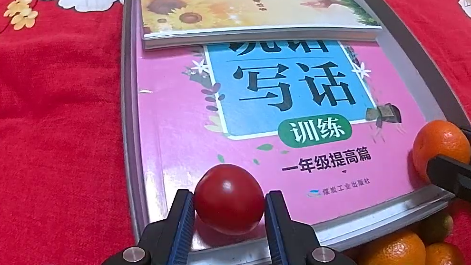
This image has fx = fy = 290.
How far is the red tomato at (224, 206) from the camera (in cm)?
11.9
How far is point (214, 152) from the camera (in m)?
0.156
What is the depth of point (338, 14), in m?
0.232
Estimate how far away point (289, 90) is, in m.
0.187
